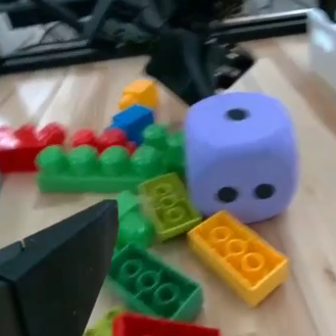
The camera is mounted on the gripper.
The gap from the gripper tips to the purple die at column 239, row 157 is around 13 centimeters.
